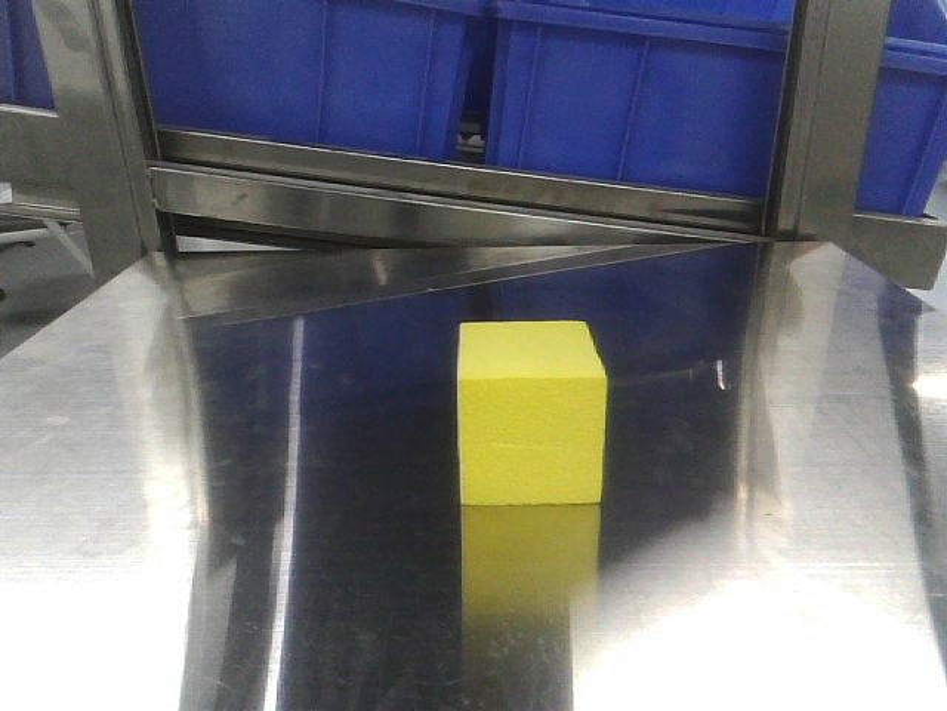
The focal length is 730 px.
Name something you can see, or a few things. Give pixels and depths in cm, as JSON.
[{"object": "stainless steel shelf rack", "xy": [111, 218], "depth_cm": 65.8}]
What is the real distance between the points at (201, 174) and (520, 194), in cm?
30.0
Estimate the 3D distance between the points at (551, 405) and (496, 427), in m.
0.02
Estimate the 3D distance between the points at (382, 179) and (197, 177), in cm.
17.0
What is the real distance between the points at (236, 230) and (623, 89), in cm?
40.9
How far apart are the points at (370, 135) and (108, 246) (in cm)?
27.1
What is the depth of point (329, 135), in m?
0.74
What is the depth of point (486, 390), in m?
0.29
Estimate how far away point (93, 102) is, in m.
0.62
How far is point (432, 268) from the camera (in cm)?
68.8
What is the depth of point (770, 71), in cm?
69.0
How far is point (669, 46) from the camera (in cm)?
67.8
